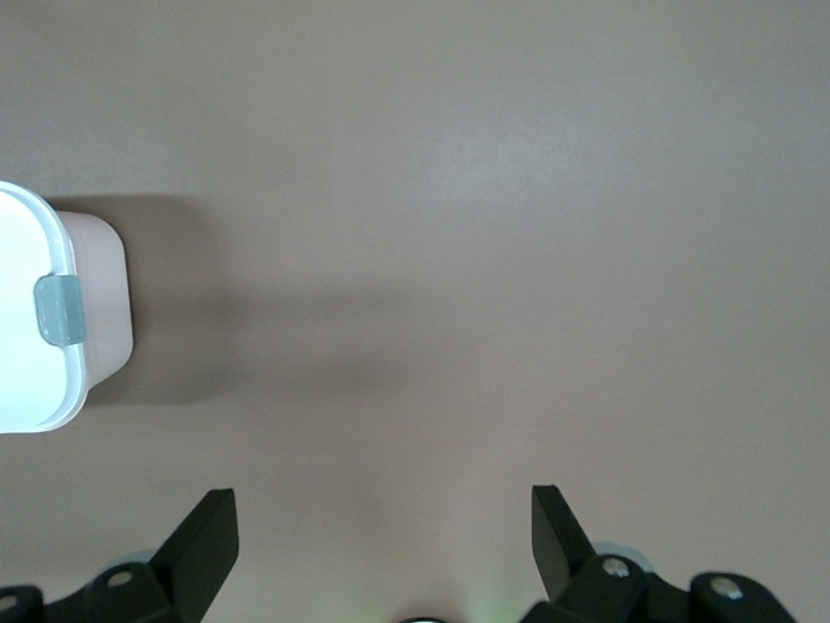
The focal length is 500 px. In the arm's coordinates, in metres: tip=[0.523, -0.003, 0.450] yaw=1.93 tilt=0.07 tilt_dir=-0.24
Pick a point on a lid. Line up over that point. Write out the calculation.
Lid: at (42, 310)
Going straight down, the gripper lands at: (420, 298)
Offset right in the picture ~ -0.340 m
Offset up in the picture ~ 0.017 m (measured parallel to the ground, though from here the point appears below the landing spot)
Picture right, in the arm's axes = (cos(yaw), sin(yaw)) = (cos(1.93), sin(1.93)) = (-0.352, 0.936)
Picture up, in the arm's axes = (-sin(yaw), cos(yaw)) = (-0.936, -0.352)
Move = offset right * picture right + offset up * picture up = -0.340 * (-0.352, 0.936) + 0.017 * (-0.936, -0.352) = (0.104, -0.324) m
Target = tip + move = (0.523, -0.003) + (0.104, -0.324) = (0.627, -0.327) m
Length of the move = sqrt(0.104**2 + (-0.324)**2) = 0.340 m
Lined up before the move (within 0.02 m)? 0.340 >= 0.02, so no
